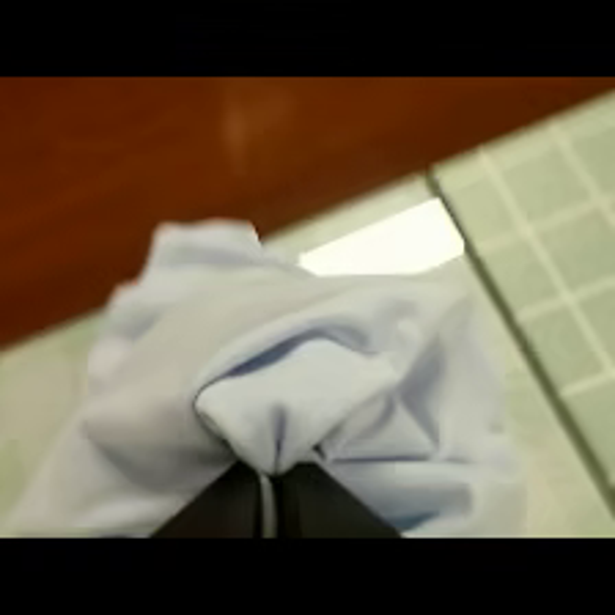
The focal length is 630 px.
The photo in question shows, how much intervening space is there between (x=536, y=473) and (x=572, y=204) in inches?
7.50

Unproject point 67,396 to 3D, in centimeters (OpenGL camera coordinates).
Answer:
(-12.8, -3.5, -40.2)

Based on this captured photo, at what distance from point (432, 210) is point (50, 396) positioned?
0.286 m

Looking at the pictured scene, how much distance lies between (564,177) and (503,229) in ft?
0.201

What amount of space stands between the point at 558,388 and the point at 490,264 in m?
0.093

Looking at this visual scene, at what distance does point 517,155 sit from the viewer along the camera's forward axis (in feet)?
1.481

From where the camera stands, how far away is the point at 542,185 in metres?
0.434

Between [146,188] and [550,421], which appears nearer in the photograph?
[550,421]

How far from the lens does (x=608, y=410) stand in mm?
356

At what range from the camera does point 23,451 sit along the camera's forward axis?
15.06 inches

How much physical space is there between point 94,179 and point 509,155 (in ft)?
1.044

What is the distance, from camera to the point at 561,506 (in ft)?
1.119

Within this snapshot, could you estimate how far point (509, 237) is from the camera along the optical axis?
418mm

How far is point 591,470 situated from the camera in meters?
0.344

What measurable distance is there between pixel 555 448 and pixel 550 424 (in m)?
0.014

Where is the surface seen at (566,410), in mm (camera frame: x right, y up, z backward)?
(171, -39, -359)

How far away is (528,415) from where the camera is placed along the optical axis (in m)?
0.361

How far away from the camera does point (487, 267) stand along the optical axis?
411mm

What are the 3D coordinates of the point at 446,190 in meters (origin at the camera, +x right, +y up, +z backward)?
(0.127, 0.107, -0.447)

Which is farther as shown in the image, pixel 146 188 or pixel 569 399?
pixel 146 188
